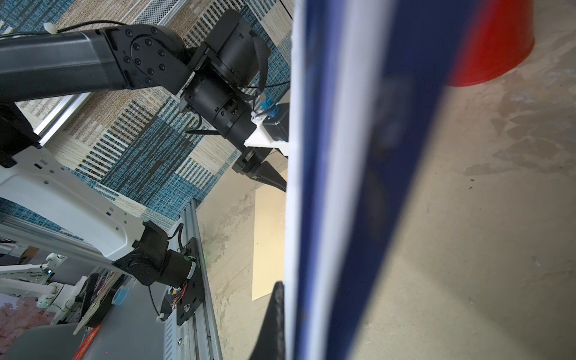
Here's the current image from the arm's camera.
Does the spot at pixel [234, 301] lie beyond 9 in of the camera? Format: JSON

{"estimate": true}

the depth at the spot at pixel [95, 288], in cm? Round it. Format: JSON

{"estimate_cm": 76}

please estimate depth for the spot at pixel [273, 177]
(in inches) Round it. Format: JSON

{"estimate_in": 12}

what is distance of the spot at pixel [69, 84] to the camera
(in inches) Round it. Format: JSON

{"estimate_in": 10}

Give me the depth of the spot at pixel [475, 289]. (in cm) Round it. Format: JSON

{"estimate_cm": 17}

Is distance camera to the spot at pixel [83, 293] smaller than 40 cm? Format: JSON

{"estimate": false}

